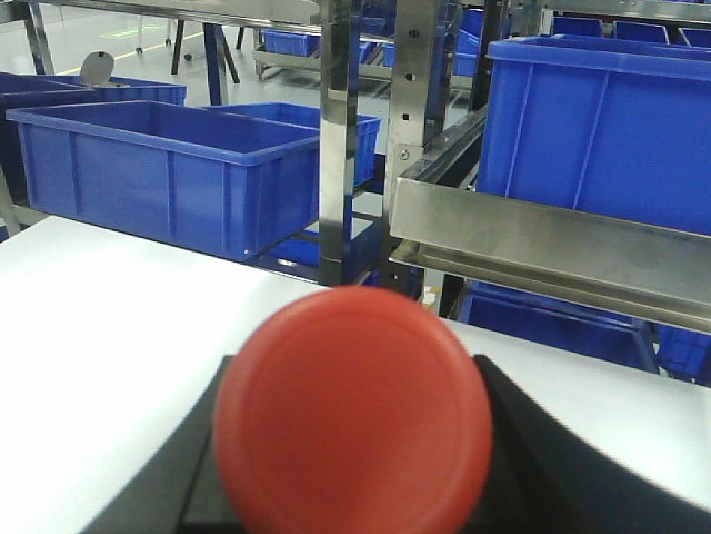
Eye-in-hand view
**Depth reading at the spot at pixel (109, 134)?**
83.8 cm

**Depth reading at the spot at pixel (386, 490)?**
7.9 cm

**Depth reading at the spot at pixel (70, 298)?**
68.0 cm

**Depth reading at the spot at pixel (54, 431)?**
51.1 cm

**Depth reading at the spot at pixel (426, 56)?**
64.2 cm

